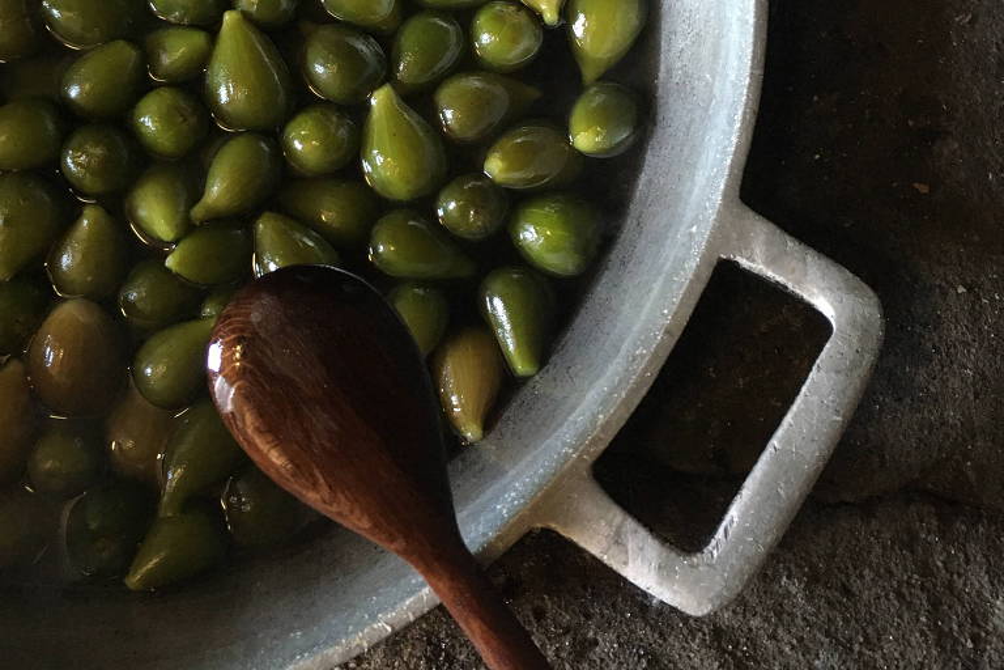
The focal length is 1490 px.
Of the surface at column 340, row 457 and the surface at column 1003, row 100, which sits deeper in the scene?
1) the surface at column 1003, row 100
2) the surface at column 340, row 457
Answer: 1
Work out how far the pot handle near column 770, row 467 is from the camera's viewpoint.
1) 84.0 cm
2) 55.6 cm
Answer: 2
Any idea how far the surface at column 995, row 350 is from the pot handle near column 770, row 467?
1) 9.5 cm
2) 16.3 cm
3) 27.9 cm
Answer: 2
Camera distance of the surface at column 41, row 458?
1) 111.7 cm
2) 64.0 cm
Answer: 2
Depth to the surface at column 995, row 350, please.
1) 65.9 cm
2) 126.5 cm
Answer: 1
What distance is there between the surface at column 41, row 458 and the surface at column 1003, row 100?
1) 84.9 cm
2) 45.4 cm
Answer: 2
